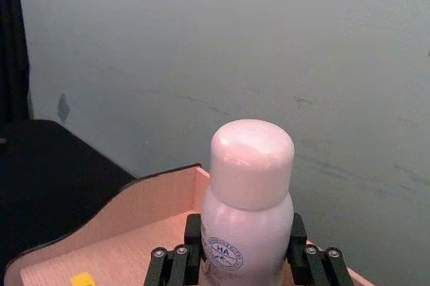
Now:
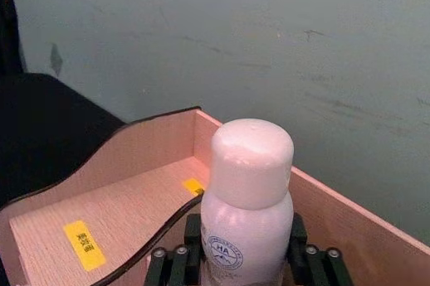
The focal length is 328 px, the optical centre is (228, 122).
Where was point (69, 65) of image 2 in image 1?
[75, 114]
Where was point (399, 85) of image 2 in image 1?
[379, 151]
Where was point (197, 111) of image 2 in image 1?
[197, 168]
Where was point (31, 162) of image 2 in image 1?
[35, 210]
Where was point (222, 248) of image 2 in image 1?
moved
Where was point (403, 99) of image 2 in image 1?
[383, 164]
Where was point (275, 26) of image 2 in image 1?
[269, 94]
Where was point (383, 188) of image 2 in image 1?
[369, 245]
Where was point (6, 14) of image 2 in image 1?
[19, 65]
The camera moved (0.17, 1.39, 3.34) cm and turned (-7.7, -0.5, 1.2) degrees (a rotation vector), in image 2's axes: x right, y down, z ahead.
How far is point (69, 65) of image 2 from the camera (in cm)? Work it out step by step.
Same point in image 1: (75, 114)
Lens distortion: small
Without the rotation = (75, 114) rotated by (7.7, 0.5, -1.2) degrees = (76, 73)
Shift in y = 73 - 65 = 8 px, too small to triangulate
Depth by eye ≈ 69.8 cm
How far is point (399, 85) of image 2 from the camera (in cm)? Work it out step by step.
Same point in image 1: (379, 151)
Lens distortion: small
Without the rotation = (379, 151) rotated by (7.7, 0.5, -1.2) degrees = (382, 104)
Shift in y = 104 - 85 = 19 px
Pixels from centre = 104 - 122 = -18 px
Depth = (focal length * move down - pixels from centre * move ahead) / shift = (328 * 1.39 - (-18) * 3.34) / 19 = (455.92 - (-60.12)) / 19 = 516.04 / 19 = 27.2 cm
